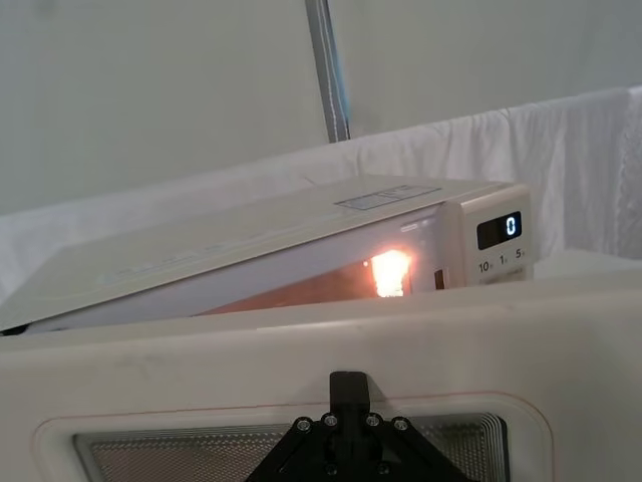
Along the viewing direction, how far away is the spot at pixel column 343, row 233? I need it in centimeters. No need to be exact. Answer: Approx. 31 centimeters.
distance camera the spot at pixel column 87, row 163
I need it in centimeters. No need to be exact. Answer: Approx. 73 centimeters.
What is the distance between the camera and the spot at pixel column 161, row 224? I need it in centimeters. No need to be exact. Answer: Approx. 51 centimeters.
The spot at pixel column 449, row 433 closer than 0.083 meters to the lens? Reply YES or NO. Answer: NO.
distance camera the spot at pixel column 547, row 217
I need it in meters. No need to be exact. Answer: Approx. 0.89 meters.
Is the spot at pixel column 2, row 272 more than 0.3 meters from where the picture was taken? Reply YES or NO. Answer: YES.
